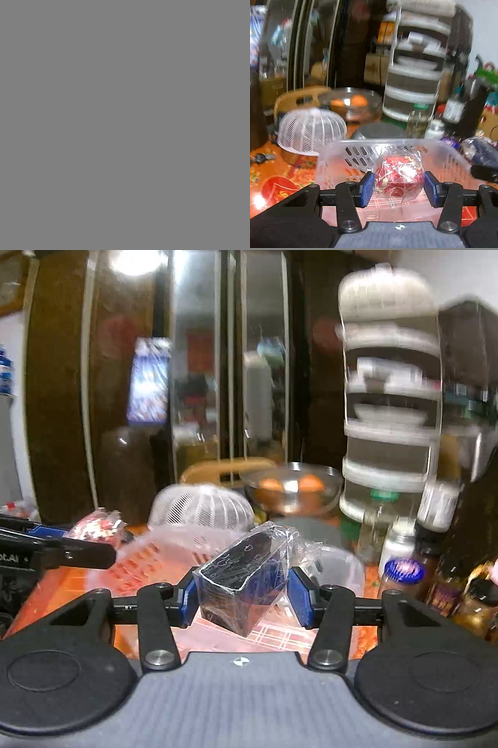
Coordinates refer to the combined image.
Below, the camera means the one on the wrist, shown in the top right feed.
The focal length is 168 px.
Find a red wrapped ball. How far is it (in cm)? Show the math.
Position in the image: (400, 178)
Edges: (375, 174), (423, 173)
Size in pixels = √((423 - 375)² + (174 - 173)²) = 48 px
Physical size ≈ 4.0 cm
Distance from the camera = focal length · physical size / size in pixels = 168 · 4.0 / 48 = 14.0 cm
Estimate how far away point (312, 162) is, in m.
0.444
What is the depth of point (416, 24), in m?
0.516
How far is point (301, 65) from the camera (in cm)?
91.8
